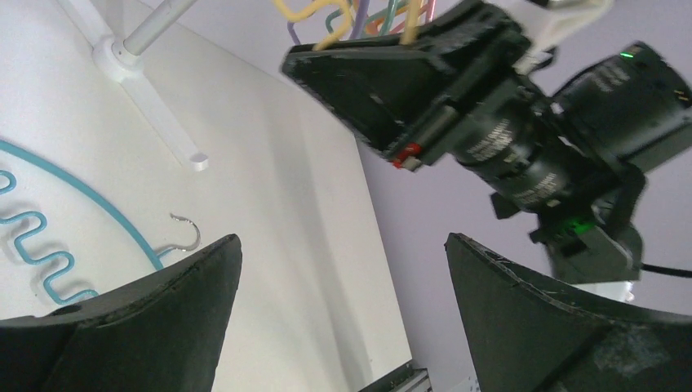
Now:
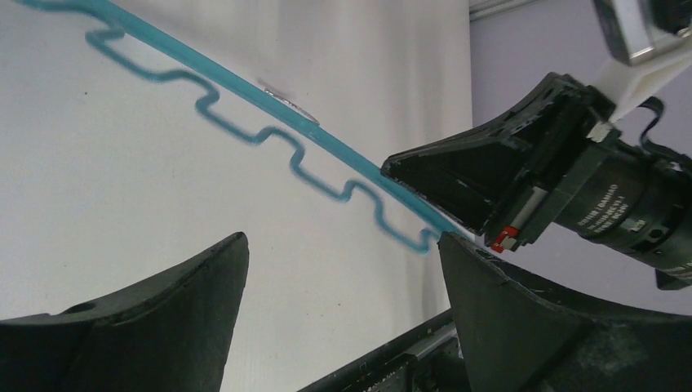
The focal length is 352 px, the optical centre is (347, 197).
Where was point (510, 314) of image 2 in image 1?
on the gripper
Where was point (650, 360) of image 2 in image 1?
on the gripper
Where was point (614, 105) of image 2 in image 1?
moved
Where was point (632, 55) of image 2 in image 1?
moved
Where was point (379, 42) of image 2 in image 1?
[262, 185]
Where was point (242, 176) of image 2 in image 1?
hidden
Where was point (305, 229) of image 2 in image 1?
hidden
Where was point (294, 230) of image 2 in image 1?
hidden
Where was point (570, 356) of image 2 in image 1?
on the gripper
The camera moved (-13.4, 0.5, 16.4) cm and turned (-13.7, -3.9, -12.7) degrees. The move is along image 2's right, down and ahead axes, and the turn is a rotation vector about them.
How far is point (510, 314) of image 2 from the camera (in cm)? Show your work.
In image 1: it moves with the camera, so can't triangulate
Estimated depth ≈ 8.6 cm
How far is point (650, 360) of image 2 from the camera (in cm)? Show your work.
In image 1: it moves with the camera, so can't triangulate
Estimated depth ≈ 5.0 cm
